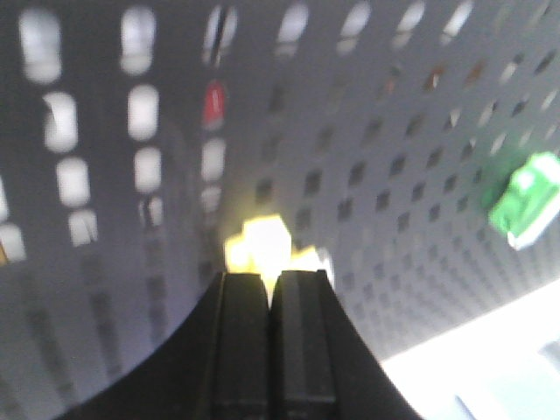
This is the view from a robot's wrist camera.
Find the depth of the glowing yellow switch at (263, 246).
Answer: Approximately 132 millimetres.
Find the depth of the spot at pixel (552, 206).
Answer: Approximately 176 millimetres.
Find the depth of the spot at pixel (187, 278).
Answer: Approximately 140 millimetres.
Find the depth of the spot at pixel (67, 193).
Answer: Approximately 101 millimetres.
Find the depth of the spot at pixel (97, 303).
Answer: Approximately 128 millimetres.
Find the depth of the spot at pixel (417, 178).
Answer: Approximately 159 millimetres.
